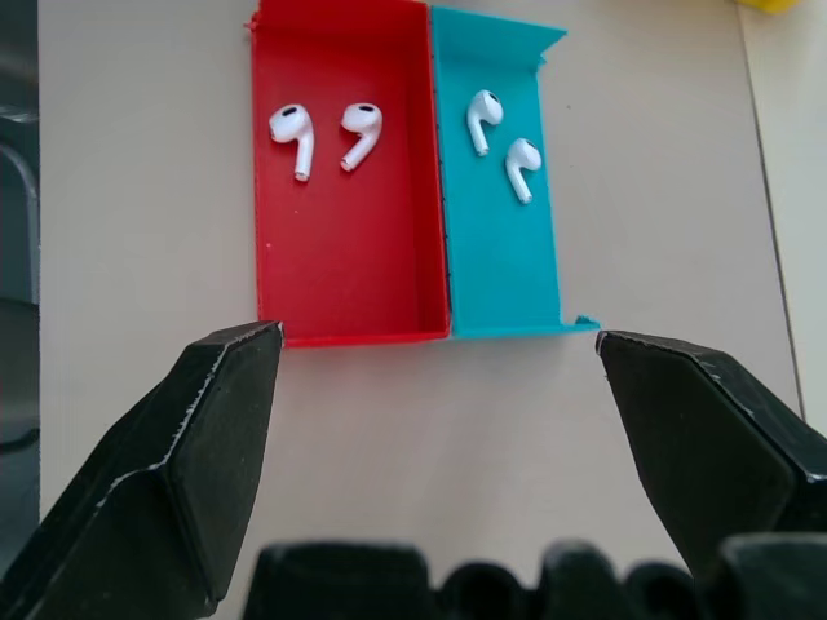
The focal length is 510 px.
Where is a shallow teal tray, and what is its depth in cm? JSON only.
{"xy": [500, 238], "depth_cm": 25.1}
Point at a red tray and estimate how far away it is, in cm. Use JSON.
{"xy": [349, 244], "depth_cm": 22.8}
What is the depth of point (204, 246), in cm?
21.2
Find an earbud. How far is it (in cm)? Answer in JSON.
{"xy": [291, 123], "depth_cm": 21.4}
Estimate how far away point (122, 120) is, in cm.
21.0
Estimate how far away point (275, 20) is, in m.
0.221
